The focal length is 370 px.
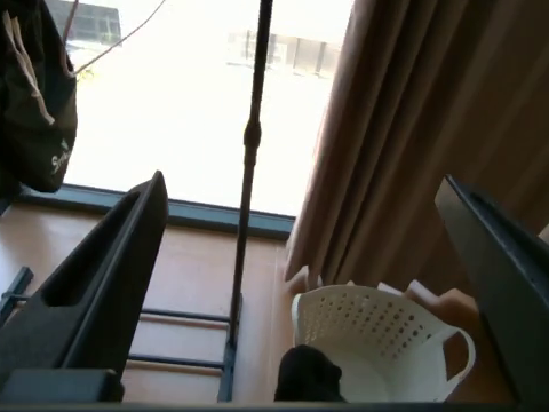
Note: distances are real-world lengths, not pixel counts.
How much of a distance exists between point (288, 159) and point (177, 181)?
0.479 metres

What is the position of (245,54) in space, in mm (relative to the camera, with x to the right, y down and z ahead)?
(-92, -481, 1175)

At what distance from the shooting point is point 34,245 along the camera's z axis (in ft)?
4.250

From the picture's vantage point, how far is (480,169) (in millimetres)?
1092

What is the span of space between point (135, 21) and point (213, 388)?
110.2 cm

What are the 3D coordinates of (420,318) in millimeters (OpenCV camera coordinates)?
(413, 319, 1039)

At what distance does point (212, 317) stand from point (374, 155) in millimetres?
684

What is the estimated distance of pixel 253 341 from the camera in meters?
1.131

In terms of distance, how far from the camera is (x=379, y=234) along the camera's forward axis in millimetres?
1266

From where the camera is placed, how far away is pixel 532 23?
2.587ft

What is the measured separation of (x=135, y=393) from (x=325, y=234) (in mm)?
734

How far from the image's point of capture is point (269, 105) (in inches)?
51.13

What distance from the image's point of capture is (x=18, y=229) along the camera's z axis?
1341 millimetres

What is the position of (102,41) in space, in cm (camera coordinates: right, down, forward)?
(-54.9, -52.4, 117.7)

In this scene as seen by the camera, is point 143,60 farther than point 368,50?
Yes

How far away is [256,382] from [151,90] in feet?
3.301

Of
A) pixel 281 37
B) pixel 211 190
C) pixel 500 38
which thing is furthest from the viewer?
pixel 211 190

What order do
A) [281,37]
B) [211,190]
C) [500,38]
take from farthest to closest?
[211,190]
[281,37]
[500,38]

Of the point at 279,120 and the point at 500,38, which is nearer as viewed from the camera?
the point at 500,38

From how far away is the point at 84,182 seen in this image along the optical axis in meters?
1.569

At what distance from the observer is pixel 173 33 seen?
114.0cm

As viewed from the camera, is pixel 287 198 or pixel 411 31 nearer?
pixel 411 31

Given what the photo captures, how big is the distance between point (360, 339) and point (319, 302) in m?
0.186
